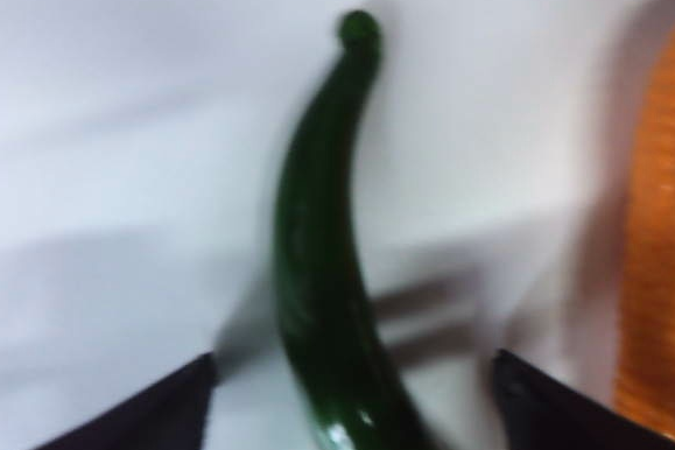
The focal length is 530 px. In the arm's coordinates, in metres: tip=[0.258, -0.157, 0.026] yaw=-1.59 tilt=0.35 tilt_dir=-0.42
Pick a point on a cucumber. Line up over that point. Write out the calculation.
Cucumber: at (327, 286)
Going straight down, the gripper lands at: (352, 370)
Offset right in the picture ≈ -0.008 m
Offset up in the picture ≈ 0.023 m
Picture right, in the arm's axes = (cos(yaw), sin(yaw)) = (cos(-1.59), sin(-1.59)) = (-0.019, -1.000)
Picture up, in the arm's axes = (-sin(yaw), cos(yaw)) = (1.000, -0.019)
Move = offset right * picture right + offset up * picture up = -0.008 * (-0.019, -1.000) + 0.023 * (1.000, -0.019) = (0.023, 0.008) m
Goal = tip + move = (0.258, -0.157) + (0.023, 0.008) = (0.281, -0.149) m
Distance to move = sqrt(0.023^2 + 0.008^2) = 0.024 m
Lined up to begin with (within 0.02 m)? 0.024 >= 0.02, so no
